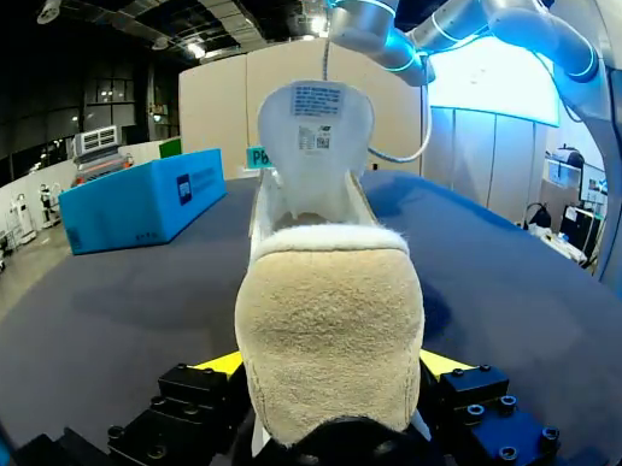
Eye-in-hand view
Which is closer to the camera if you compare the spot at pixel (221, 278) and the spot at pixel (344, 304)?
the spot at pixel (344, 304)
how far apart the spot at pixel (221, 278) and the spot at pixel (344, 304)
24.3 cm
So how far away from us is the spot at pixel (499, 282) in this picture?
22.1 cm
